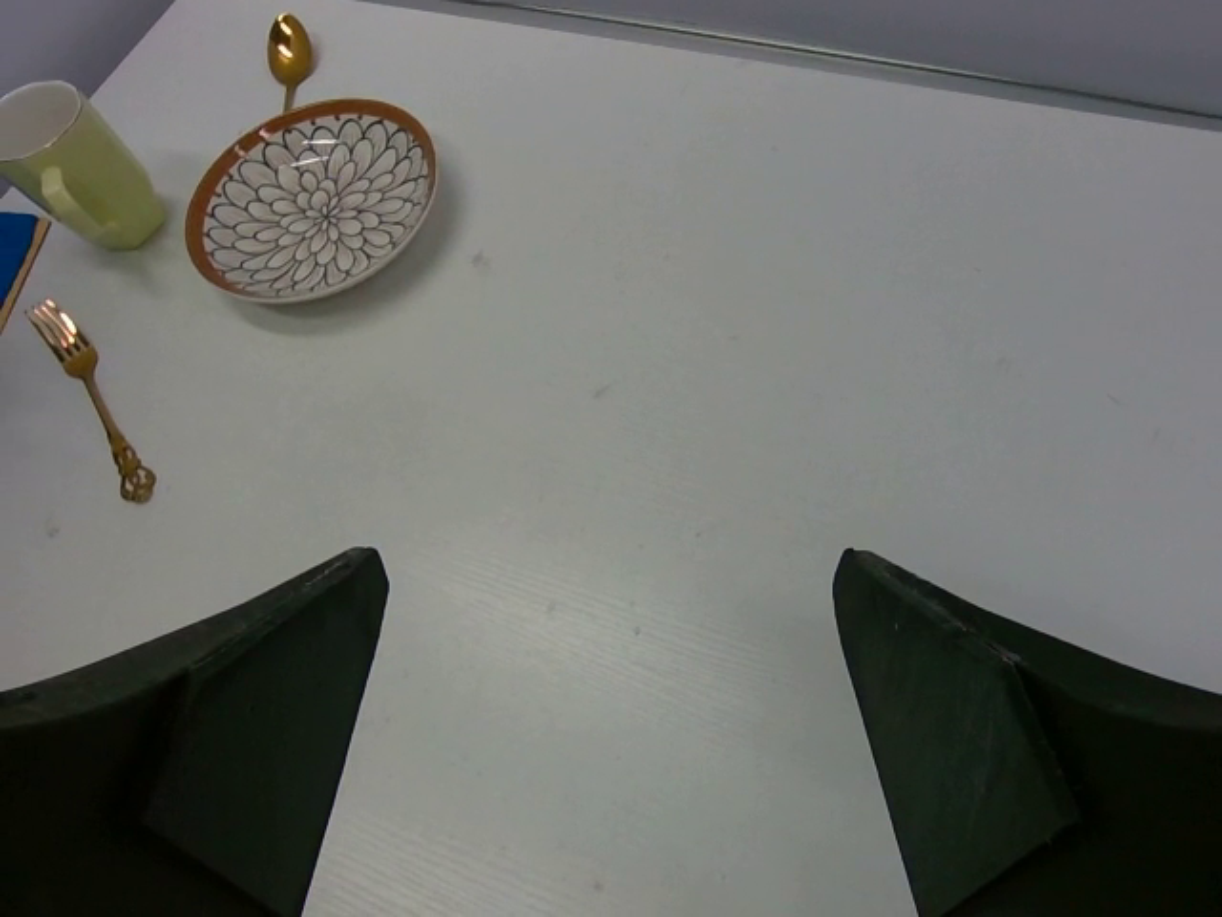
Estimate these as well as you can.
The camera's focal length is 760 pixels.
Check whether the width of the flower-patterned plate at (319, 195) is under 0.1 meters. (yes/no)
No

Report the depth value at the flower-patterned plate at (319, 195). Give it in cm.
~61.5 centimeters

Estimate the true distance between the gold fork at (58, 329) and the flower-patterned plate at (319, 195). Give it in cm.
~23.2 centimeters

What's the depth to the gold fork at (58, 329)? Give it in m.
~0.591 meters

